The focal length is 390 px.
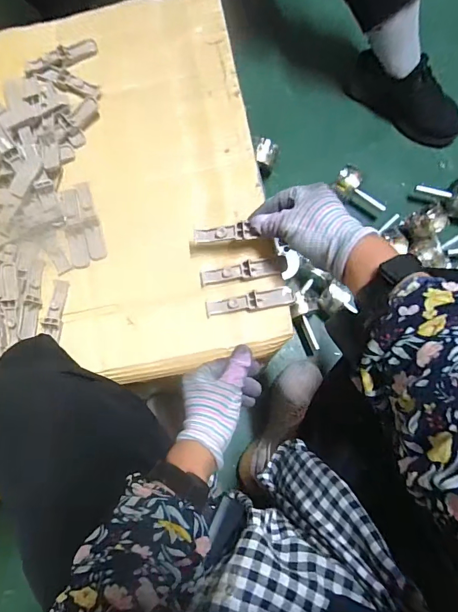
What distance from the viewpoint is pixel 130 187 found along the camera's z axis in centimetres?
50.1

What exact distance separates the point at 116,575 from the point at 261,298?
0.304 meters

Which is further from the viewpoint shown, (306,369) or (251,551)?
(306,369)

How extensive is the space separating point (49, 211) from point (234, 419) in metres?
0.331

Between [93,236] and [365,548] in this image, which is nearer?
[365,548]

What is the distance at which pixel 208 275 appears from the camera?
1.513 feet

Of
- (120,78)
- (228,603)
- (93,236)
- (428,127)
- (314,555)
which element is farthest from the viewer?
(428,127)

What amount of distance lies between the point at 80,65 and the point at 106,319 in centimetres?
34.5

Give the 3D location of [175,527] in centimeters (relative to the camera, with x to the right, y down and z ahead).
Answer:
(-4.7, 19.2, 31.6)

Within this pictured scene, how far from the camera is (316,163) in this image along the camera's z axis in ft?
2.881

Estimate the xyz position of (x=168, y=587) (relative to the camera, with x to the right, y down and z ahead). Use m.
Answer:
(-0.049, 0.227, 0.289)

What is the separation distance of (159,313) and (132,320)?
1.29 inches

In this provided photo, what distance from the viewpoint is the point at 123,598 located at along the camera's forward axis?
265 mm

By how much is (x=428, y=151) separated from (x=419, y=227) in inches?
7.73

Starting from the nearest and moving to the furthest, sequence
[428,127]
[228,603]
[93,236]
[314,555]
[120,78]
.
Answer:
[228,603]
[314,555]
[93,236]
[120,78]
[428,127]

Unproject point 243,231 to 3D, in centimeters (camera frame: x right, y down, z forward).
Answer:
(1.5, -8.0, 44.6)

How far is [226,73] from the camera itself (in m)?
0.540

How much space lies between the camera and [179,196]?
499mm

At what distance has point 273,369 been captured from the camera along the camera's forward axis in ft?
2.345

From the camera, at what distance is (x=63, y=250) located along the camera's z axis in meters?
0.469

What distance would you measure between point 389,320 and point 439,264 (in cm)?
45.4

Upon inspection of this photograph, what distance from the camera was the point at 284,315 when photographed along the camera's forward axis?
45.5 cm

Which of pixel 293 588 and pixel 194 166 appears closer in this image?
pixel 293 588
